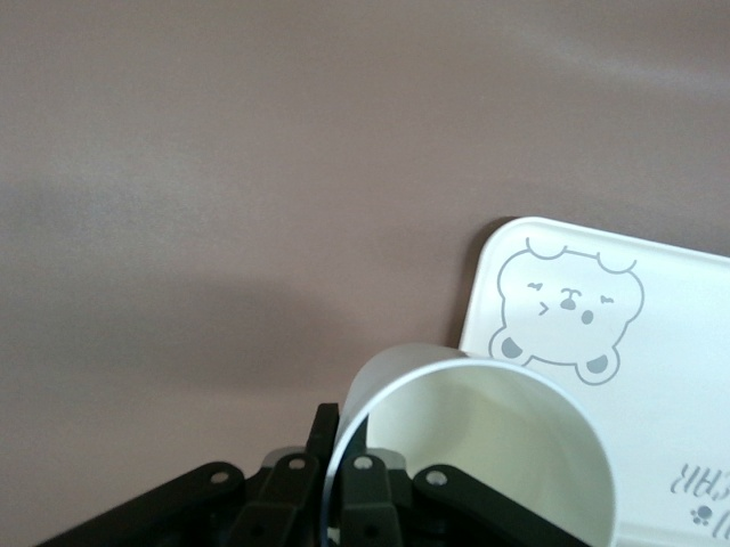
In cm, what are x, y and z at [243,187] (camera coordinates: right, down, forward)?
(-8.0, -5.8, 28.1)

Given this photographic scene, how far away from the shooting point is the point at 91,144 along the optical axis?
27.4 cm

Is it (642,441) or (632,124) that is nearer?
(632,124)

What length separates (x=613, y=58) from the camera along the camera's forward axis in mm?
281

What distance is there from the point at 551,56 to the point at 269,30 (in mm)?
178

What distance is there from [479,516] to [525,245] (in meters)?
0.222

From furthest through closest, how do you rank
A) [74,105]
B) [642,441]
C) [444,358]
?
[642,441] > [74,105] > [444,358]

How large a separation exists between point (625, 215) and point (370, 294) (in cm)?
17.9

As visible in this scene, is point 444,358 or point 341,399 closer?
point 444,358

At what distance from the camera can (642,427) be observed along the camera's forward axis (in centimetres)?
31.0

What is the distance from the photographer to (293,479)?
0.365 ft

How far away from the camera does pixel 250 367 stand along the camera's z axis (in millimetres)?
295

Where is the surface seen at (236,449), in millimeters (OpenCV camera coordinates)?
(-90, 117, 301)

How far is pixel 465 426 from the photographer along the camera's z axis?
18.7cm

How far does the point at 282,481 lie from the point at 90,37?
0.958 ft

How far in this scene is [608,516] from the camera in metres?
0.124

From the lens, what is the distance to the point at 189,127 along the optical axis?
27.5 cm

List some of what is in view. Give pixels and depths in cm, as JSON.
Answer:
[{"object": "held cup", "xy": [491, 457], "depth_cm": 18.0}]
